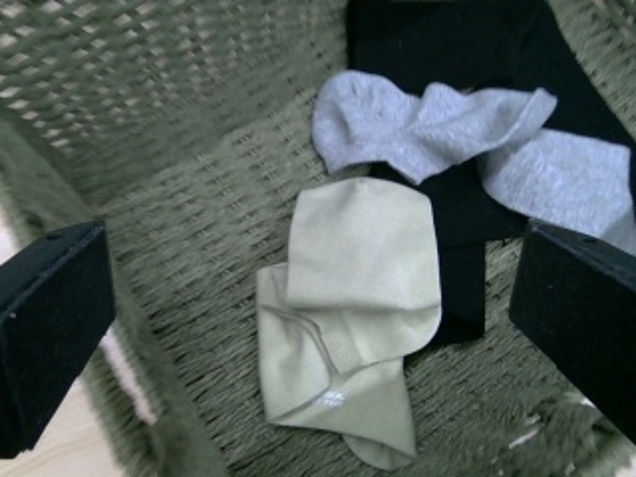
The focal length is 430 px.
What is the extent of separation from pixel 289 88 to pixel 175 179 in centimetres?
9.7

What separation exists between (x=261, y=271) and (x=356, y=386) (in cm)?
8.2

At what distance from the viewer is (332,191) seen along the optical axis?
0.254 metres

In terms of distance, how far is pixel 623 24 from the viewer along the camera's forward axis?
1.048 feet

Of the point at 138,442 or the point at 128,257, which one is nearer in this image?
the point at 138,442

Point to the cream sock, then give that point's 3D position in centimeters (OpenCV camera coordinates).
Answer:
(358, 307), at (2.0, 3.4, 21.6)

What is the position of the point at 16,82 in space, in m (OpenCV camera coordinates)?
(-0.142, -0.074, 0.191)

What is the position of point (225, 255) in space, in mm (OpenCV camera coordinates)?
(-56, 10, 257)

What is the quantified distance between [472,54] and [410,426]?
0.777ft

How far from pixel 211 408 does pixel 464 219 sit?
0.592 ft

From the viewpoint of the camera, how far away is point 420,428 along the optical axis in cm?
24.3

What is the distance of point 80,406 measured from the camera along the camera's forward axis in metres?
0.232

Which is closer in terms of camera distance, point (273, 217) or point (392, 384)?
point (392, 384)

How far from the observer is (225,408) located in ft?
0.773

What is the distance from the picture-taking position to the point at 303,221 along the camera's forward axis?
238 millimetres

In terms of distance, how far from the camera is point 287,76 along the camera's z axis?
29.0 centimetres

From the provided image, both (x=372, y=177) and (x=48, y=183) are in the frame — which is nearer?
(x=48, y=183)

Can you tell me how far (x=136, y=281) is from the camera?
0.812 feet
